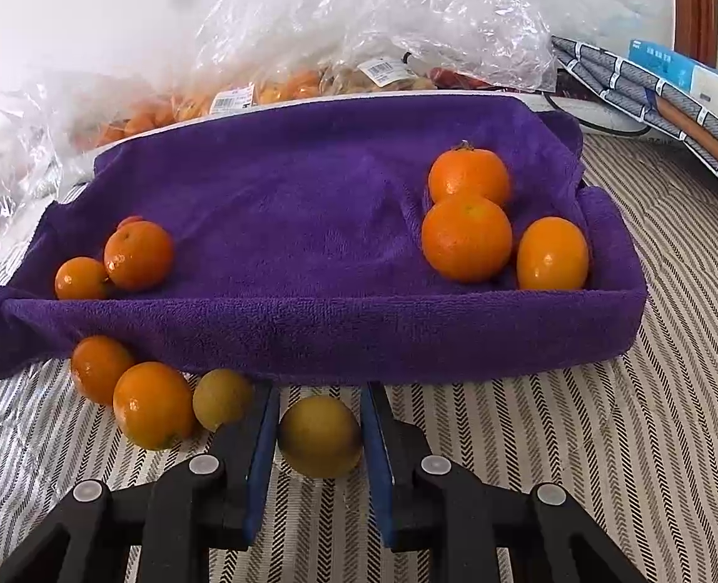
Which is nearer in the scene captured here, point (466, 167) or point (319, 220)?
point (466, 167)

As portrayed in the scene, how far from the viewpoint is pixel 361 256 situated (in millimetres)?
188

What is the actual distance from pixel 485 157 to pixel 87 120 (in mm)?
386

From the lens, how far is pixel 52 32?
315 millimetres

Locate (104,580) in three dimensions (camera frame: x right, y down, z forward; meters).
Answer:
(-0.044, 0.053, 0.043)

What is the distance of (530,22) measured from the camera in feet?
0.784

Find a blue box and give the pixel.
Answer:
(688, 82)

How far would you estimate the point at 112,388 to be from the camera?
0.133m

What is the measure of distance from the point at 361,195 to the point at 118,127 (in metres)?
0.321

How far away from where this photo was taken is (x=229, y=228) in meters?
0.219

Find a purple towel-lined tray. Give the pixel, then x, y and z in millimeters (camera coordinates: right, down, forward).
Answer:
(313, 319), at (-15, 9, 127)

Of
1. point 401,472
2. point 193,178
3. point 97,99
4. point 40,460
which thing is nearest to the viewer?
point 401,472

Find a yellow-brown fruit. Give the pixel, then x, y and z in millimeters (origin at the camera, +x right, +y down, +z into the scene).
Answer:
(320, 436), at (-11, 43, 108)

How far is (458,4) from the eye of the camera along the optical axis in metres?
0.286

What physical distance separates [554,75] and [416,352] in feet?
0.870

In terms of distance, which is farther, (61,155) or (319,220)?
(61,155)

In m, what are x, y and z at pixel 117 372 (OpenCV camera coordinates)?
(-0.100, 0.034, 0.136)

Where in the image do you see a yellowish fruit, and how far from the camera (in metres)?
(222, 398), 0.125 metres

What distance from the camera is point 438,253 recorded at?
15.8 centimetres

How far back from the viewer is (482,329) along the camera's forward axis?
123mm

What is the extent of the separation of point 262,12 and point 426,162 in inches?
11.24
